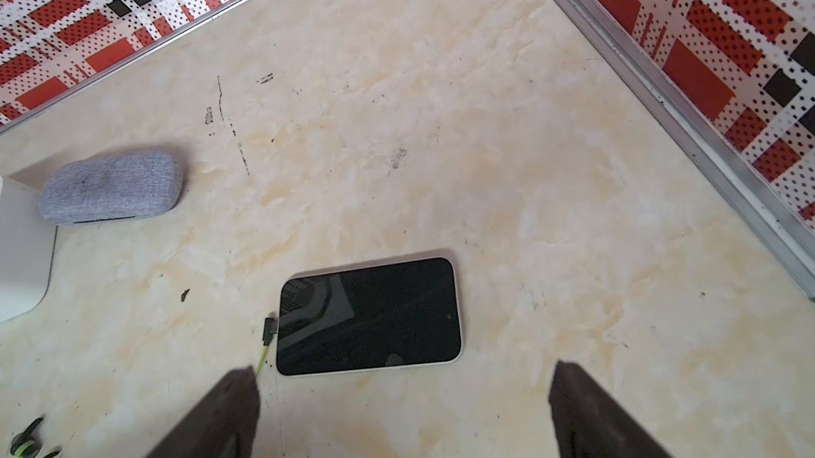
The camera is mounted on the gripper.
I'd like the distance from the camera to the phone.
12.0 inches
